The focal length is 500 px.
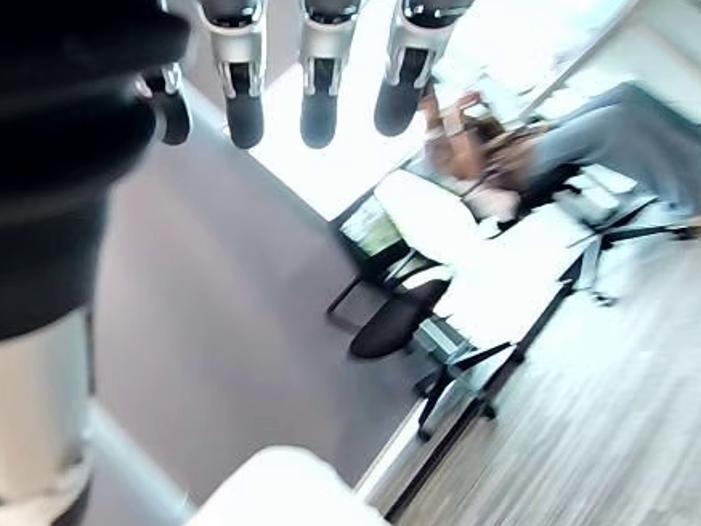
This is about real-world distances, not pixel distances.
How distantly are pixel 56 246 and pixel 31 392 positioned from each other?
0.047 meters

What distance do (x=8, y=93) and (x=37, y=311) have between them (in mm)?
53

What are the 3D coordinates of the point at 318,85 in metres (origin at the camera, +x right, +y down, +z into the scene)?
(-0.010, -0.055, 0.155)

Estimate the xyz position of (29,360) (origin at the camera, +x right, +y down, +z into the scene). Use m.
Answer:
(-0.066, 0.020, 0.100)

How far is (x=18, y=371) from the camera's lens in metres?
0.100

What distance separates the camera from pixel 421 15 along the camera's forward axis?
114 millimetres

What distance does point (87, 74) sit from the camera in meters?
0.059

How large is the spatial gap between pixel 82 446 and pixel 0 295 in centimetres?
6.8

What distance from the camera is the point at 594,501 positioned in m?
1.417

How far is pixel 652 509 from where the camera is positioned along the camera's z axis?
4.164ft

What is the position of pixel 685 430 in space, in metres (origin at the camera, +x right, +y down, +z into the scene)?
(0.864, 0.434, 1.383)

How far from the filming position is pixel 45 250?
0.076m

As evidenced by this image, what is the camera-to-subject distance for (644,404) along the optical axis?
5.120ft

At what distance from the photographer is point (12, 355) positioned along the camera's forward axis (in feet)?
0.316

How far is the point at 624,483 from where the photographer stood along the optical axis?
4.557ft
